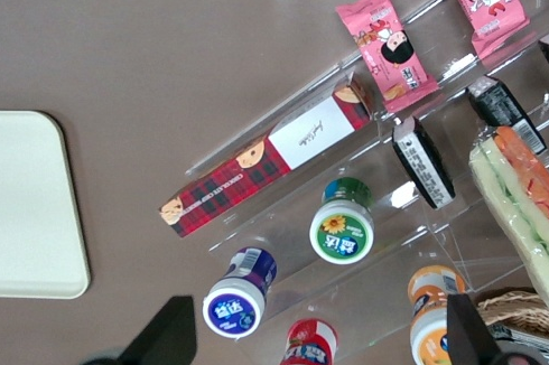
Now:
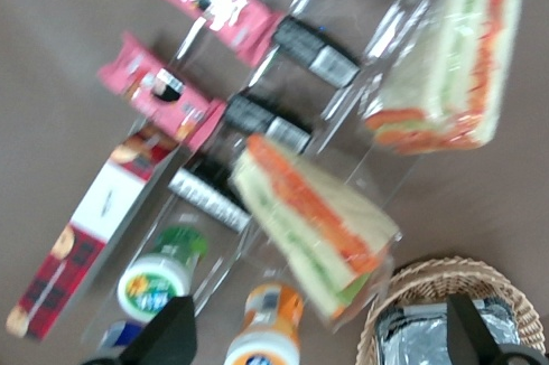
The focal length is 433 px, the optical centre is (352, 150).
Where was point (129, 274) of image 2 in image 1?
[329, 212]
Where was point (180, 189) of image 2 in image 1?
[405, 149]
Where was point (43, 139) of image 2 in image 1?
[234, 48]
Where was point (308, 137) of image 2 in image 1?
[542, 146]
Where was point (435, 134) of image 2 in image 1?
out of view
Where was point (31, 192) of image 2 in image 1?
[199, 92]
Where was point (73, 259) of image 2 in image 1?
[252, 173]
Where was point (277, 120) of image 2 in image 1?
[523, 121]
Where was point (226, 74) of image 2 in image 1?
[434, 53]
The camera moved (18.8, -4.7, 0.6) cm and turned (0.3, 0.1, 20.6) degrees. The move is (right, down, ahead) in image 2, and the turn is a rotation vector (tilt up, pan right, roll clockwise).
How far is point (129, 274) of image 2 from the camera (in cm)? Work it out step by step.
Same point in image 1: (329, 212)
Lens distortion: small
Without the rotation = (329, 212) rotated by (-0.3, -0.1, -20.6) degrees = (352, 219)
Shift in x = 352 - 129 = 223 px
Pixels from centre = 352 - 352 = 0 px
Depth = (focal length · move right - pixels from centre · move ahead) / shift = (433 · 18.8 - 0 · 0.6) / 223 = (8140.4 - 0) / 223 = 8140.4 / 223 = 36.5 cm
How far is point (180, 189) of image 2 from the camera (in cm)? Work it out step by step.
Same point in image 1: (405, 149)
Lens distortion: small
Without the rotation = (405, 149) rotated by (-0.3, -0.1, -20.6) degrees = (401, 133)
Shift in x = 401 - 180 = 221 px
Pixels from centre = 401 - 352 = 49 px
Depth = (focal length · move right - pixels from centre · move ahead) / shift = (433 · 18.8 - 49 · 0.6) / 221 = (8140.4 - 29.4) / 221 = 8111 / 221 = 36.7 cm
